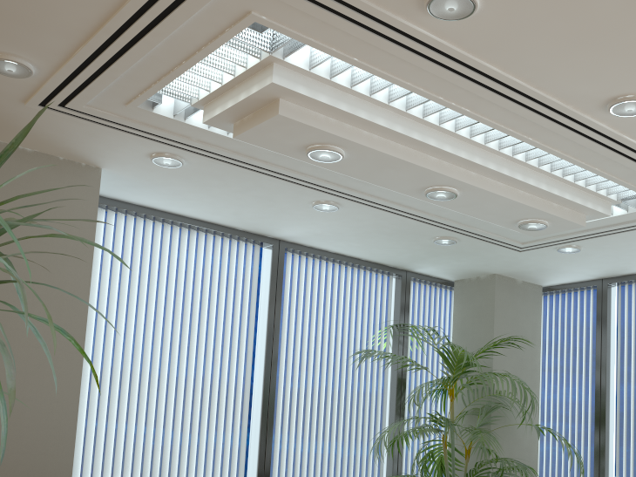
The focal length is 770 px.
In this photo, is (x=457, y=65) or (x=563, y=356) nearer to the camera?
(x=457, y=65)

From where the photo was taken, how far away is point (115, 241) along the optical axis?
6423mm

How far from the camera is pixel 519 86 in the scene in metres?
3.93

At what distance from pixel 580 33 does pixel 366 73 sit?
109cm

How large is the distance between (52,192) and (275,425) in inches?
115

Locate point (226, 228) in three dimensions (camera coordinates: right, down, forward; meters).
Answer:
(-0.80, -0.08, 6.95)

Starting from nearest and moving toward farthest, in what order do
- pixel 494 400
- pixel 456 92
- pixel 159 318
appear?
pixel 456 92
pixel 159 318
pixel 494 400

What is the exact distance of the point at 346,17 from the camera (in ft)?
11.4

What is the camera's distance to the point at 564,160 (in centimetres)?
502

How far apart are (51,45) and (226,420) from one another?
12.5 feet

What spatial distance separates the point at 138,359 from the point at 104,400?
1.41ft

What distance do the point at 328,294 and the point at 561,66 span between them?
426cm

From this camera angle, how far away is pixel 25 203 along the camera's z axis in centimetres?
531

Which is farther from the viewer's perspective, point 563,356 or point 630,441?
point 563,356

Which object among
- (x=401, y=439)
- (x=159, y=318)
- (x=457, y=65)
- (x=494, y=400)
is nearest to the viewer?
(x=457, y=65)

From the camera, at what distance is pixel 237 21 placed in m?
3.59

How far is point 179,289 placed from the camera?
6.69 metres

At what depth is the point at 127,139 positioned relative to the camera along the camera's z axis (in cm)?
508

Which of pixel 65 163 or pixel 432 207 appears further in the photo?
pixel 432 207

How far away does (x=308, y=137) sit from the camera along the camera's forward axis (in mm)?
4325

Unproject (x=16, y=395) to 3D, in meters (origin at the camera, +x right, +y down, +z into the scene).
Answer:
(-1.95, 1.02, 5.03)

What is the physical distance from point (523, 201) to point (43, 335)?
3327 mm

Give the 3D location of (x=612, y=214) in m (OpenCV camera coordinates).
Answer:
(2.26, -0.19, 5.85)
